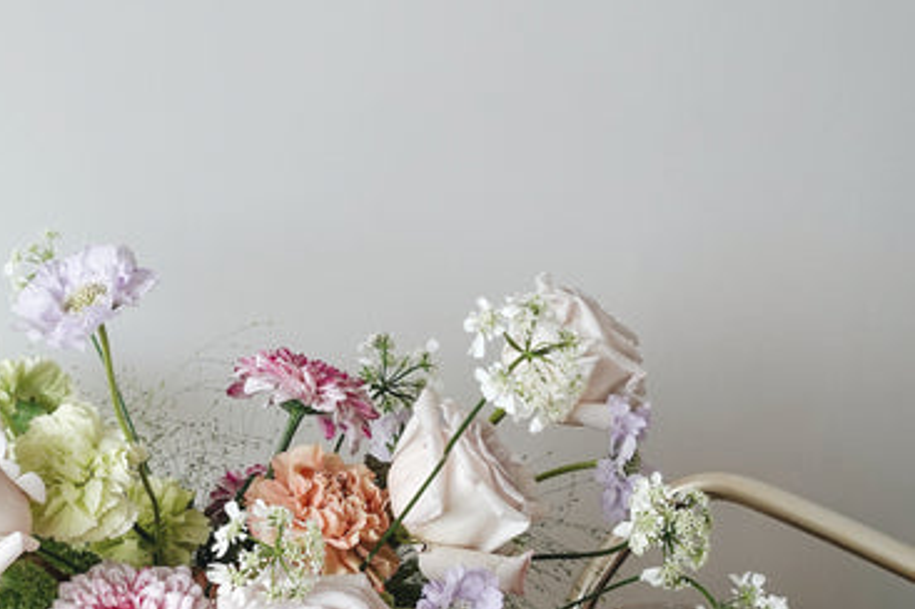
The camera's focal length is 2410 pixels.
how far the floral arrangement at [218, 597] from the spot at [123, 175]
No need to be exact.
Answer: 0.3 meters.
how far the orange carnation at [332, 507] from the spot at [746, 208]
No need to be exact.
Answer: 0.5 meters.
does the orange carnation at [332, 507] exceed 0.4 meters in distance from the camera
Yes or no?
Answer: Yes.
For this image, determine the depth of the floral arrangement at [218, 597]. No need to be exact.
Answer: 1.0 meters.
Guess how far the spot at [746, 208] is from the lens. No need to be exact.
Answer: 1.4 meters.
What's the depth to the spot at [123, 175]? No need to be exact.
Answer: 1.2 meters.
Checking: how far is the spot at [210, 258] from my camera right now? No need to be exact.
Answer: 1.2 meters.
